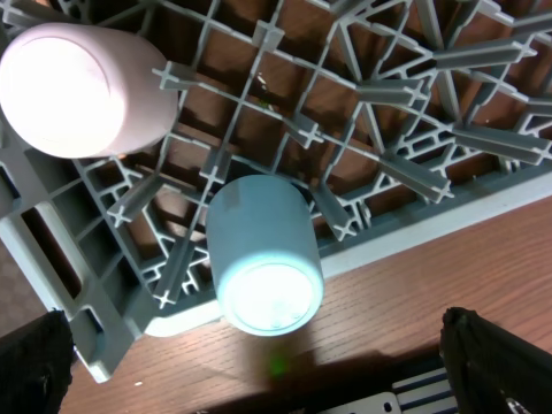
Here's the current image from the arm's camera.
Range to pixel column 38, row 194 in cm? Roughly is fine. 21 cm
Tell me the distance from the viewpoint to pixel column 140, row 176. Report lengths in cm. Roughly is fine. 26 cm
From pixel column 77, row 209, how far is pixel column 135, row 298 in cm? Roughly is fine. 8 cm
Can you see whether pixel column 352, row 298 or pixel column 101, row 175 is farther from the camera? pixel column 352, row 298
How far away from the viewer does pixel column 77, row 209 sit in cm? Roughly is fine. 24 cm
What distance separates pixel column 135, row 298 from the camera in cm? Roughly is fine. 27 cm
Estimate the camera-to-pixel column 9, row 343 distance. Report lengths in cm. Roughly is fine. 7 cm
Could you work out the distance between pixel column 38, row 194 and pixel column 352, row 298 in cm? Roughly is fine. 25 cm
